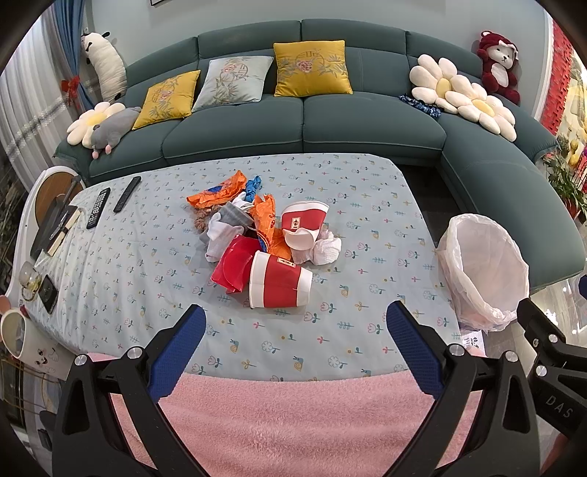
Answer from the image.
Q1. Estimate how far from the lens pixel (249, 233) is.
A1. Around 39.8 centimeters.

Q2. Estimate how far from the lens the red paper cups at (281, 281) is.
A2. Around 31.2 centimeters.

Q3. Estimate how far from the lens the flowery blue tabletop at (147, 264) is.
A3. Around 39.7 centimeters.

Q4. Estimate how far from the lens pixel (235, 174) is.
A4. Around 53.6 centimeters.

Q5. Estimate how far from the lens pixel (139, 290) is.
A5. Around 36.0 centimeters.

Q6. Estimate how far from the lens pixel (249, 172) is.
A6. Around 56.4 centimeters.

